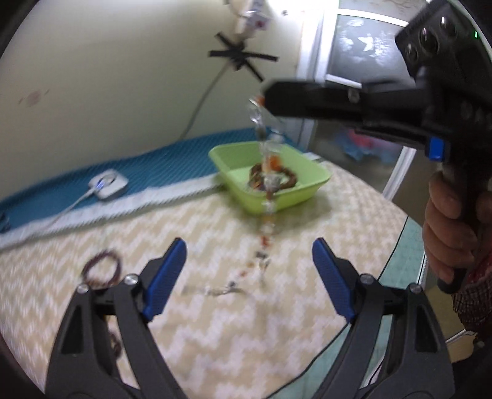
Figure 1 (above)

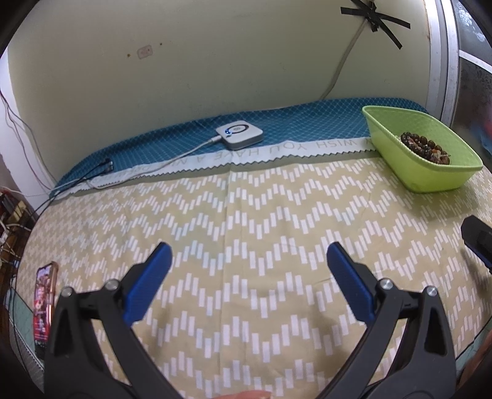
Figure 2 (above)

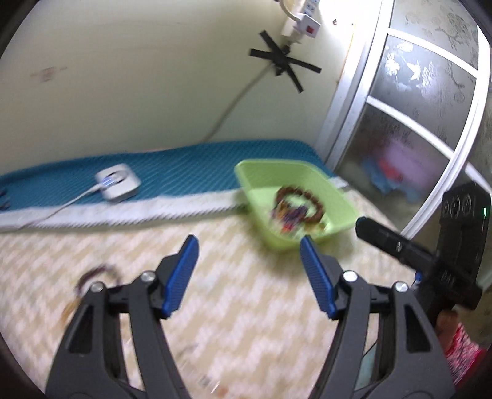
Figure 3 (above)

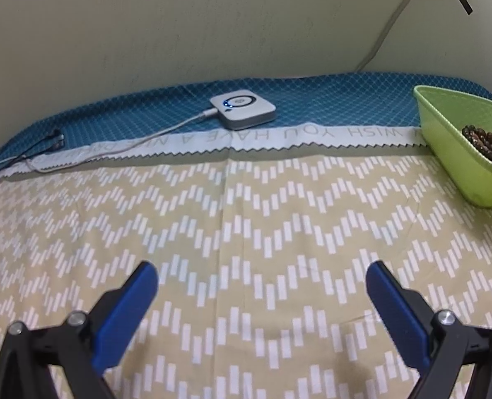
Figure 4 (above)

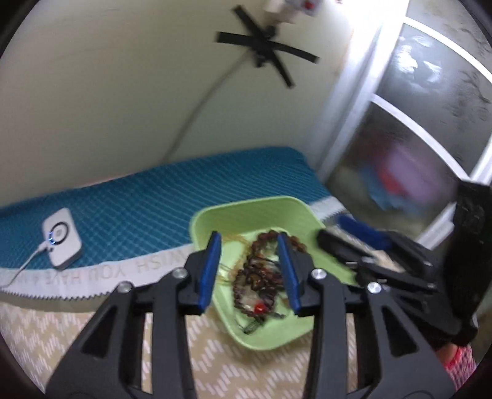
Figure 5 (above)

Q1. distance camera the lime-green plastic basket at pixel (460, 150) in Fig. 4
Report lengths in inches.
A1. about 5.8 inches

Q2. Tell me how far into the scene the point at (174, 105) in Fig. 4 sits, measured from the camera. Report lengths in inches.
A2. about 14.0 inches

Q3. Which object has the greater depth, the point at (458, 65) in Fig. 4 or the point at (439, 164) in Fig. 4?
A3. the point at (458, 65) in Fig. 4

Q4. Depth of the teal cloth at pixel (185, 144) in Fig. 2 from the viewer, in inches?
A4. about 13.3 inches

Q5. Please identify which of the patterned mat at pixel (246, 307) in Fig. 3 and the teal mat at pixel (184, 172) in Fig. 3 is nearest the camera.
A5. the patterned mat

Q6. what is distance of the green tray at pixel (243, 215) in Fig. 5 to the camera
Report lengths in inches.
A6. about 9.9 inches

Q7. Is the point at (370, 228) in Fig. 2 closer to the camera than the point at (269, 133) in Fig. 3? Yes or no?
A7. yes

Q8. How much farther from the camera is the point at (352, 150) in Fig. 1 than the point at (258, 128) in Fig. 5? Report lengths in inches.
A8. 7.6 inches

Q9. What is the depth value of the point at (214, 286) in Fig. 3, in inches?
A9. about 7.3 inches

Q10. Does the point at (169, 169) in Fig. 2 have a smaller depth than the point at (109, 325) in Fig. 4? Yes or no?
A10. no

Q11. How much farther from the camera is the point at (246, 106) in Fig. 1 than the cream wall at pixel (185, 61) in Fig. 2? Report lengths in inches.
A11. 8.5 inches

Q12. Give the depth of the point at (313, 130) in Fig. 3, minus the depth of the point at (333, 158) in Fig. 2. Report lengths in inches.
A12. 13.2 inches

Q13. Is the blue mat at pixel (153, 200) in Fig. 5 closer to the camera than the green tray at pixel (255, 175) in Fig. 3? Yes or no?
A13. yes

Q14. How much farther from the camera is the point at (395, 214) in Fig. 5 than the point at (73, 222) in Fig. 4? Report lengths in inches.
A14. 8.4 inches

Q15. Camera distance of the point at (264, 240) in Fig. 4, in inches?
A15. about 6.5 inches

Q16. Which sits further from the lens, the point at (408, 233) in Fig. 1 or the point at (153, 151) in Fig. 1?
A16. the point at (153, 151) in Fig. 1

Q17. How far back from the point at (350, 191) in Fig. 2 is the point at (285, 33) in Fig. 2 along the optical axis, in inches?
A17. about 3.3 inches

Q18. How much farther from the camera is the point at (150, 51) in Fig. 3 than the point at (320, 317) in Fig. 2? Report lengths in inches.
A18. 4.8 inches

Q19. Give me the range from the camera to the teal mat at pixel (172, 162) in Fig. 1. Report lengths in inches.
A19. about 15.1 inches

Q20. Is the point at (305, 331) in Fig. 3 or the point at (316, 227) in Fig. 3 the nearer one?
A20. the point at (305, 331) in Fig. 3

